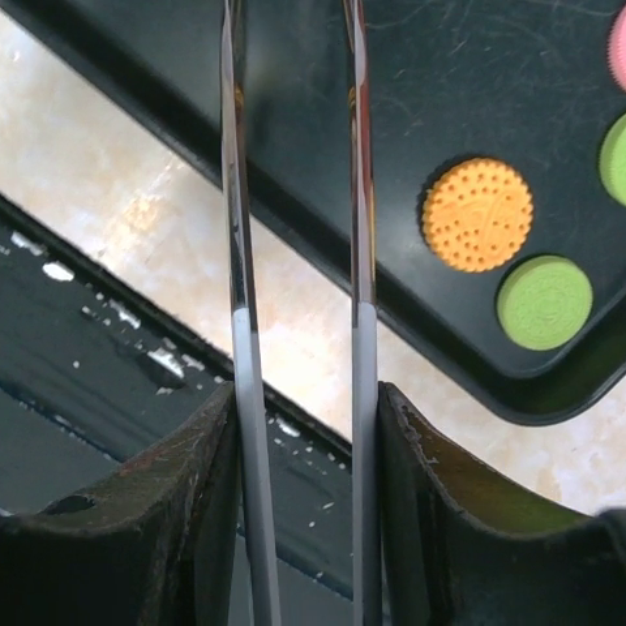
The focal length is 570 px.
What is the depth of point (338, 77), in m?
0.23
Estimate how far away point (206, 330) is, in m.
0.26
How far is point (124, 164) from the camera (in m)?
0.23
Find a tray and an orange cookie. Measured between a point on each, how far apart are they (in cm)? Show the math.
Tray: at (494, 85), depth ≈ 23.5 cm
Orange cookie: at (479, 209), depth ≈ 24.1 cm
Difference across the image ≈ 5.1 cm
Depth difference = 24.1 − 23.5 = 0.6 cm
Distance = √(difference across the image² + depth difference²) = √(5.1² + 0.6²) = 5.1 cm
